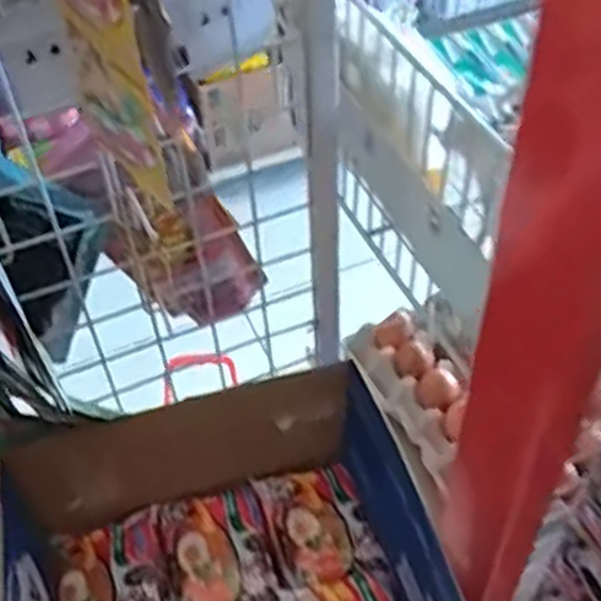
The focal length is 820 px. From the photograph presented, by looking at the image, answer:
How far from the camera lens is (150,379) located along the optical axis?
0.761m

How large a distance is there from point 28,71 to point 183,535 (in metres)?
0.468

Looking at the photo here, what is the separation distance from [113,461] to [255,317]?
0.620ft

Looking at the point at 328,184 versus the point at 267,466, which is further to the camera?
the point at 267,466

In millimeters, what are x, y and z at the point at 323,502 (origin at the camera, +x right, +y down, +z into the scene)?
(22, 201, 808)

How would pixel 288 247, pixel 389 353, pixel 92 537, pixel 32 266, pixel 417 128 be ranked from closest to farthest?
pixel 417 128 → pixel 32 266 → pixel 288 247 → pixel 92 537 → pixel 389 353

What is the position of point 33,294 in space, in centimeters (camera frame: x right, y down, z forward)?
(-20.8, -0.4, 63.0)

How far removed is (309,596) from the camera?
2.461 ft

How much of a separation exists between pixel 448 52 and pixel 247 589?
55.5 centimetres

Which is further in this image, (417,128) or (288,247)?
(288,247)

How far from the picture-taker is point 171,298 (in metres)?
0.684

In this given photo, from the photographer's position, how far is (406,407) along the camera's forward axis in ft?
3.084

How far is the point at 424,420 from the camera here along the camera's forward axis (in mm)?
925

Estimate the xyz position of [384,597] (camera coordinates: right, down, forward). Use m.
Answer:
(0.078, 0.277, 0.756)

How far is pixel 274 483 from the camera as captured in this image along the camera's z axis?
0.820 meters

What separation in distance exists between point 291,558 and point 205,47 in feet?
1.559

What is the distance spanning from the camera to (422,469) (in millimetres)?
914

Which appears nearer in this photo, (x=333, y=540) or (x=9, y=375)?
(x=9, y=375)

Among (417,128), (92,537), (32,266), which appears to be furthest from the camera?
(92,537)

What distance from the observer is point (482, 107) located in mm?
577

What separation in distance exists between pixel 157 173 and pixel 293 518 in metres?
0.475

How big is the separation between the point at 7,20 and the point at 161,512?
1.636 ft

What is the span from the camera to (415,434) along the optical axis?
92.3cm
